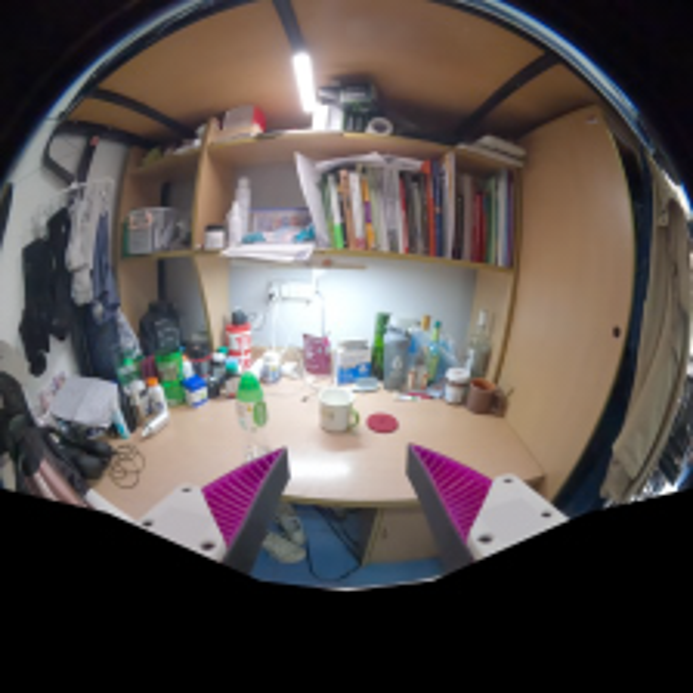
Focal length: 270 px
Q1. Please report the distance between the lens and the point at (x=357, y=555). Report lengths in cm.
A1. It's about 97 cm away.

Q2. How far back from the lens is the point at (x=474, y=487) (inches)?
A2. Roughly 4 in from the viewpoint.

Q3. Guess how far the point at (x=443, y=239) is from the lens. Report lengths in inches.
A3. Estimated at 27 in.

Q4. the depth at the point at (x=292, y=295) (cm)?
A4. 110 cm, roughly.

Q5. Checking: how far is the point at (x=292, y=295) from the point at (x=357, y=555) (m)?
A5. Close to 1.22 m.

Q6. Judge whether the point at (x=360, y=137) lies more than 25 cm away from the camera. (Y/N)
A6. Y

